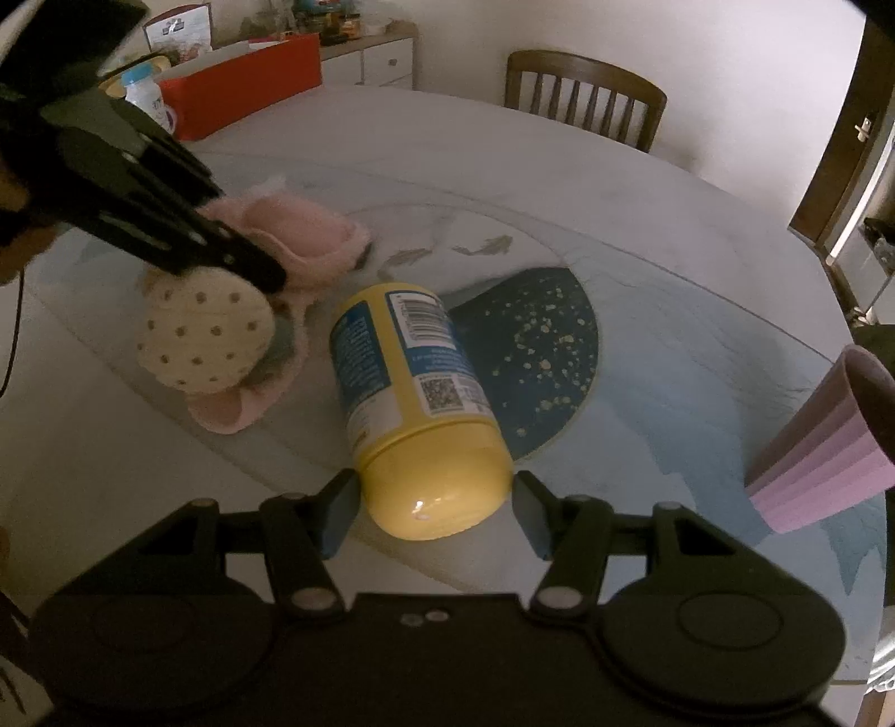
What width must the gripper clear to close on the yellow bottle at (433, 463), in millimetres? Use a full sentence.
From the image, the width of the yellow bottle at (433, 463) is estimated at 52 millimetres.

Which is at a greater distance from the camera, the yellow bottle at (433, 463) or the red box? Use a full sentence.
Of the pair the yellow bottle at (433, 463) and the red box, the one farther out is the red box.

